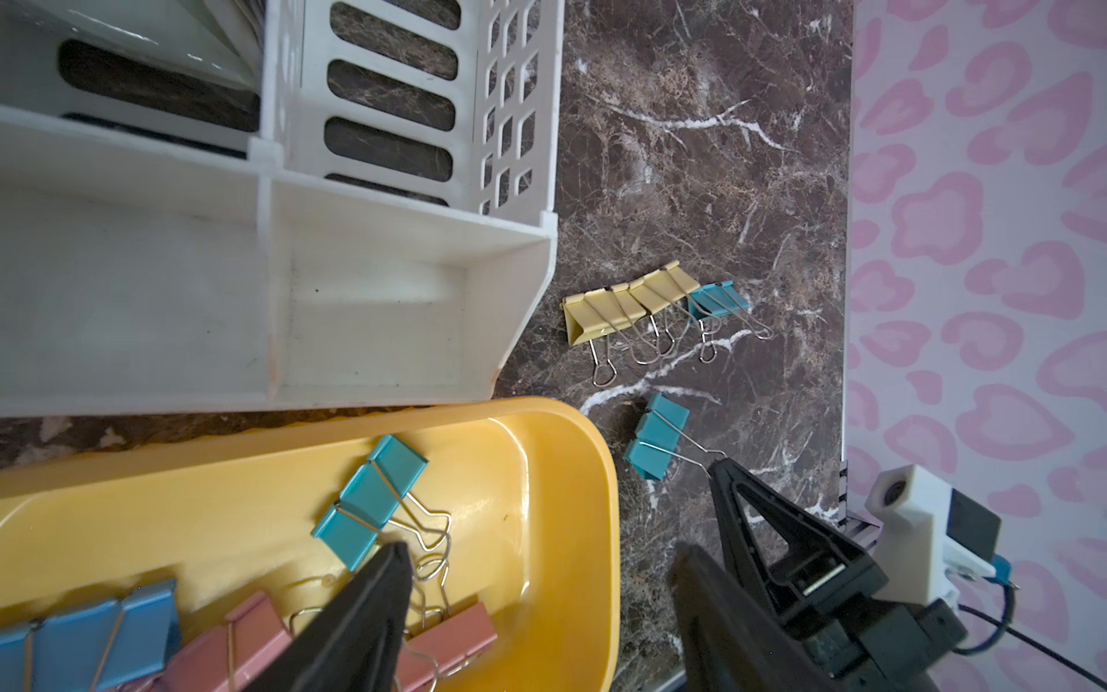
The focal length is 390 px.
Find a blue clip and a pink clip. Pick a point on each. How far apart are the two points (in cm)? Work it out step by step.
Blue clip: at (366, 498), depth ≈ 17.6 cm
Pink clip: at (463, 638), depth ≈ 19.9 cm
Offset across the image ≈ 8.6 cm
Depth offset = 19.9 - 17.6 = 2.3 cm
Straight-line distance = √(offset across the image² + depth offset²) = √(8.6² + 2.3²) = 8.9 cm
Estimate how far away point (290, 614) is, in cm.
17.2
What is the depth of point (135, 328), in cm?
12.8
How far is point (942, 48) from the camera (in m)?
0.41
